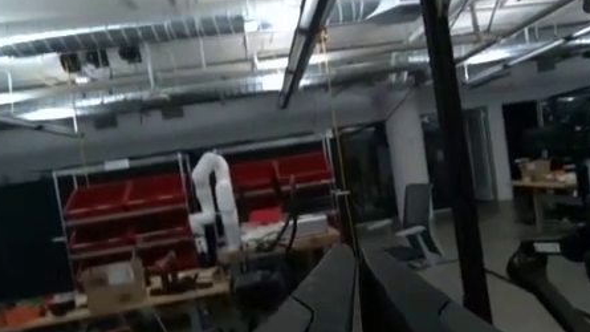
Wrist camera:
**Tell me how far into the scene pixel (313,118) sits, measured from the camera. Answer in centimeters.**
Roughly 519.1 cm.

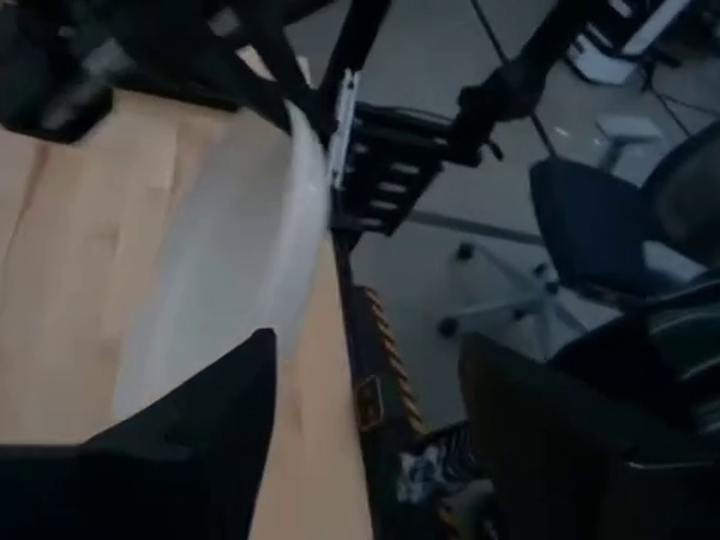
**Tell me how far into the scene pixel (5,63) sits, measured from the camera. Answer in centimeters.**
Roughly 18.3 cm.

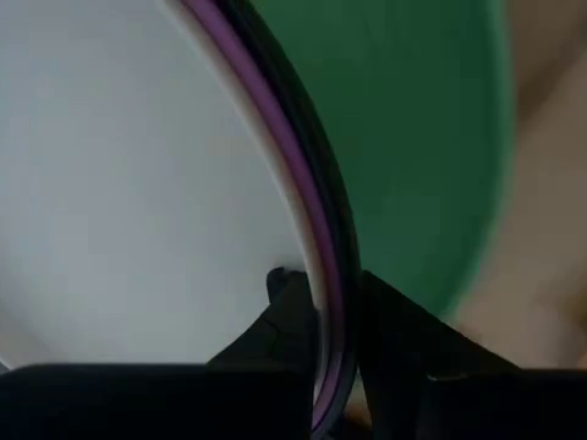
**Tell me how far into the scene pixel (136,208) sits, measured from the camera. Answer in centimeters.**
Roughly 14.2 cm.

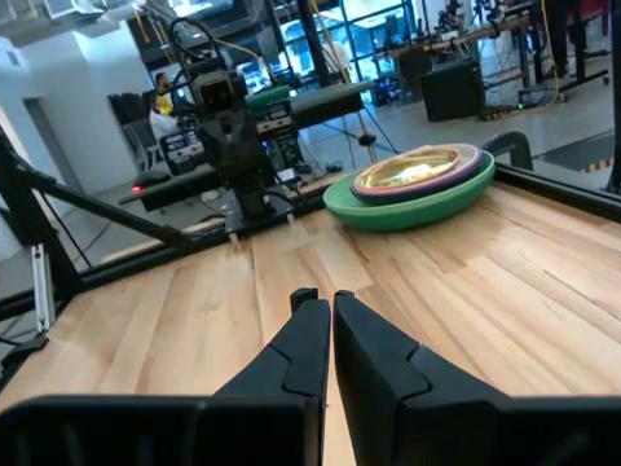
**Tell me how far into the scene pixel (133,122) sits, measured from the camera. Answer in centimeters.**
Roughly 561.8 cm.

